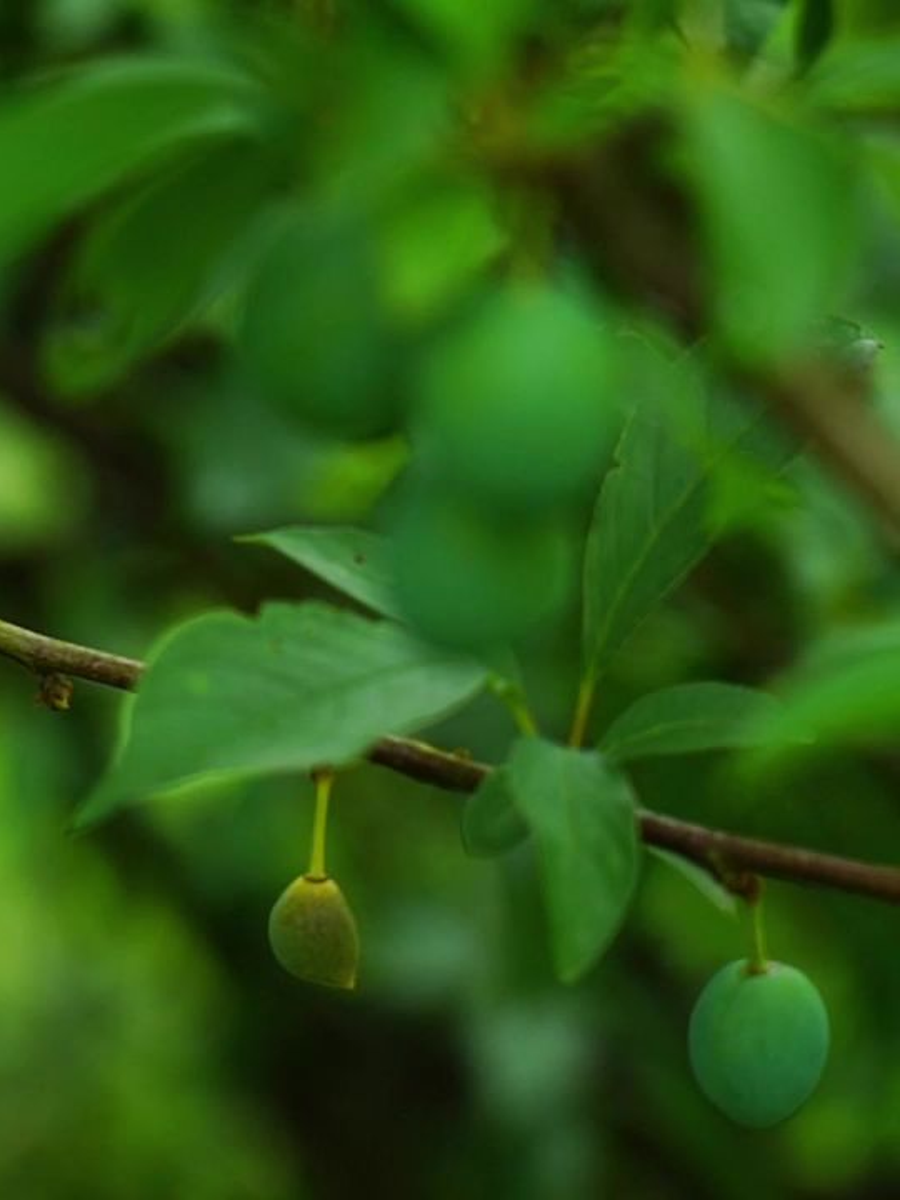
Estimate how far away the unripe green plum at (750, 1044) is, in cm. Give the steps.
Opposite edges: (764, 962), (763, 1129)
Actual span ≈ 2.3 cm
Span in the image = √((764 − 763)² + (1129 − 962)²) = 167 px
Focal length ≈ 7160 px
Depth = focal length × actual span ÷ span in the image = 7160 × 2.3 ÷ 167 = 98.6 cm
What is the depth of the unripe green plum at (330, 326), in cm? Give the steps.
Opposite edges: (320, 214), (320, 432)
Actual span ≈ 2.7 cm
Span in the image = 432 − 214 = 218 px
Depth = focal length × actual span ÷ span in the image = 7160 × 2.7 ÷ 218 = 88.7 cm
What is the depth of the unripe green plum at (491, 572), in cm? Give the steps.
Opposite edges: (389, 569), (573, 569)
Actual span ≈ 2.3 cm
Span in the image = 573 − 389 = 184 px
Depth = focal length × actual span ÷ span in the image = 7160 × 2.3 ÷ 184 = 89.5 cm
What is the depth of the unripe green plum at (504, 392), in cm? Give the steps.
Opposite edges: (517, 278), (515, 508)
Actual span ≈ 2.8 cm
Span in the image = √((517 − 515)² + (508 − 278)²) = 230 px
Depth = focal length × actual span ÷ span in the image = 7160 × 2.8 ÷ 230 = 87.2 cm
